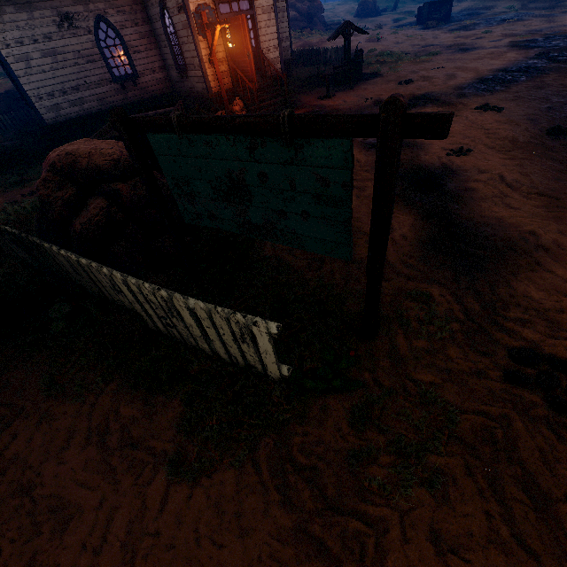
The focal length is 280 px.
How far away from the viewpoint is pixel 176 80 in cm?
1352

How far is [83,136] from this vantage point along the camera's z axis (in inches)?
518

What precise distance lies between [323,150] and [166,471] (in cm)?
310

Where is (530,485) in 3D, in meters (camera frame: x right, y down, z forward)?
(1.88, 1.54, 2.16)

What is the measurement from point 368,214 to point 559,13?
3217 centimetres

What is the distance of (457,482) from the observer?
2225 millimetres

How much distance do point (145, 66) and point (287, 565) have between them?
1781 cm

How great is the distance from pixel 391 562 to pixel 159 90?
1804cm

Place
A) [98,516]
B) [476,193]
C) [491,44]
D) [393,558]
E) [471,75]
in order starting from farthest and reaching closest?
1. [491,44]
2. [471,75]
3. [476,193]
4. [98,516]
5. [393,558]

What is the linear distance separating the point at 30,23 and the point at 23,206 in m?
8.21

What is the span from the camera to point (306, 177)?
8.01 feet

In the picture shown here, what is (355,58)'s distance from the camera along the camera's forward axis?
13820 mm

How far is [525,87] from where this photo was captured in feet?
30.9

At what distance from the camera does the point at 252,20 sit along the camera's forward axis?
38.3ft

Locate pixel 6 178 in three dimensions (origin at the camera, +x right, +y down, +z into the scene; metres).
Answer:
(-9.87, -3.74, 10.11)

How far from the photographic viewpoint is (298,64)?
66.6 ft

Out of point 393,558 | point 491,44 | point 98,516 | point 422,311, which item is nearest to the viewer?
point 393,558

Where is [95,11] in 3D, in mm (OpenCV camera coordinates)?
(-7626, -11036, 11484)

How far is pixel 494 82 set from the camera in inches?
408

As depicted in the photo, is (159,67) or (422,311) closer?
(422,311)

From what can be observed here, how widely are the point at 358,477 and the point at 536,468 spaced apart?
1.37 metres

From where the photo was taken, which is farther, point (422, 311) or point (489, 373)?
point (422, 311)

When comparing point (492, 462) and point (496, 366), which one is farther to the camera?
point (496, 366)
